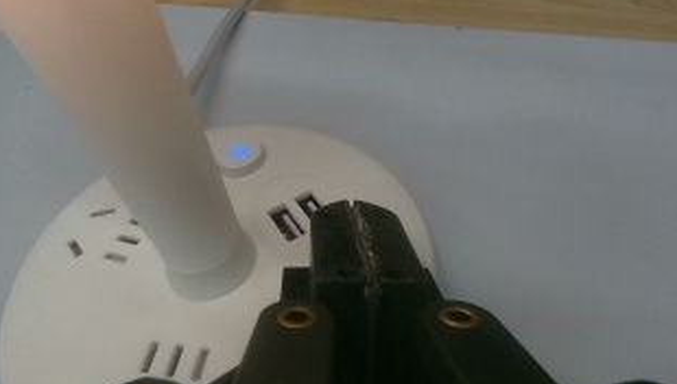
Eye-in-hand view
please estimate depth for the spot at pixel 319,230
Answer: 95mm
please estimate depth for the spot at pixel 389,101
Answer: 214mm
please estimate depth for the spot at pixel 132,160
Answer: 83mm
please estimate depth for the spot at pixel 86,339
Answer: 110mm
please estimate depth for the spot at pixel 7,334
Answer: 112mm
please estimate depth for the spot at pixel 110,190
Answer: 144mm
